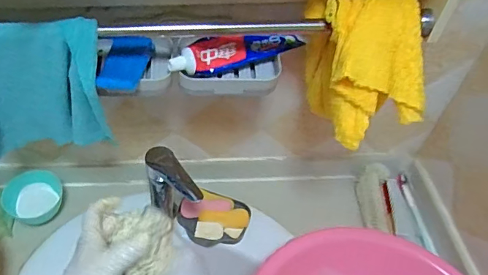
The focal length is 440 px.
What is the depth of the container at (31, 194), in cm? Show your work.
Endpoints: (0, 197), (63, 197)
Actual size: about 11.4 cm
Size in pixels = 63 - 0 = 63 px
Distance = focal length * actual size / size in pixels = 440 * 11.4 / 63 = 79.6 cm
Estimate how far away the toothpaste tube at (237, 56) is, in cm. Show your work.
Endpoints: (168, 63), (305, 43)
Actual size: about 17.0 cm
Size in pixels = sqrt((305 - 168)^2 + (63 - 43)^2) = 138 px
Distance = focal length * actual size / size in pixels = 440 * 17.0 / 138 = 54.2 cm
